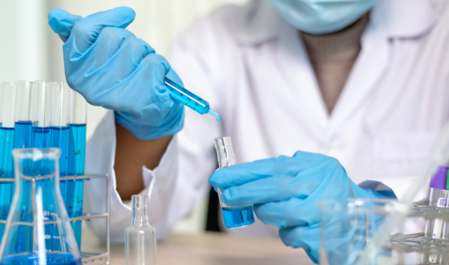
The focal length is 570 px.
Query: How long is the glass vial seen at (227, 211) physically?
Result: Around 0.076 m long.
Query: Teleop here, how wide is the test tube seen at (60, 130) so I can set the jaws?
Result: Just about 0.014 m.
Query: In the real world, how wide is the glass vial seen at (227, 211)?
Result: About 0.030 m, judging by the image.
Query: Depth to the test tube seen at (60, 130), please.
Result: The camera is 0.458 m from the test tube seen at (60, 130).
Query: What's the actual width across the pipette seen at (189, 99)?
Result: Roughly 0.012 m.
Query: Need to know how long the test tube seen at (60, 130) is before moving on.
Result: Looks like 0.130 m.
Query: Work out how far the pipette seen at (189, 99) is from the camera's viewpoint.
Result: 0.478 m from the camera.
